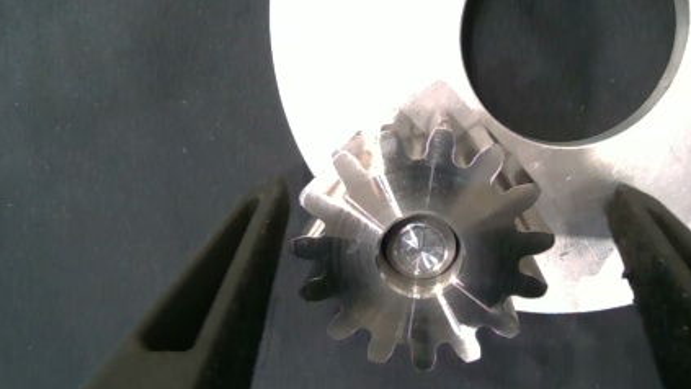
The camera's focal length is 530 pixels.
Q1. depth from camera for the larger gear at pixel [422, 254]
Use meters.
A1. ~0.102 m

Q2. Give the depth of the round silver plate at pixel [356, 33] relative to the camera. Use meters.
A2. ~0.124 m

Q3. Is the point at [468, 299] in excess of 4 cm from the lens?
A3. Yes

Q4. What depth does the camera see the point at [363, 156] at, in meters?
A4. ~0.109 m

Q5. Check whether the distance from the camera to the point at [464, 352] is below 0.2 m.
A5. Yes

